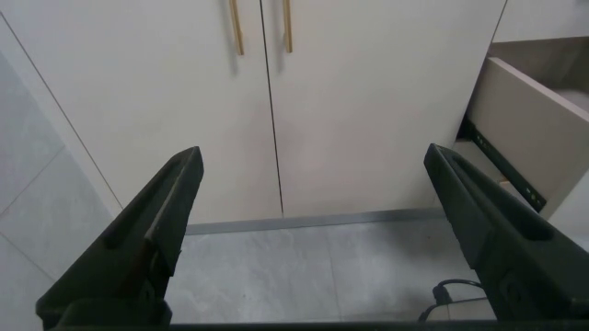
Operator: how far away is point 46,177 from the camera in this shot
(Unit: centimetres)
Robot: roughly 60.4 centimetres
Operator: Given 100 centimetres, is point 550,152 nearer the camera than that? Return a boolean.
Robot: true
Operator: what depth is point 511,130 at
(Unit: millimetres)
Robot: roughly 564 millimetres
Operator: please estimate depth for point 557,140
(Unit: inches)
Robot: roughly 18.4 inches
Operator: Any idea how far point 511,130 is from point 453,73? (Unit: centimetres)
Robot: roughly 15.6 centimetres
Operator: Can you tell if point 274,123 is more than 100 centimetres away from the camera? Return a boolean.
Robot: false
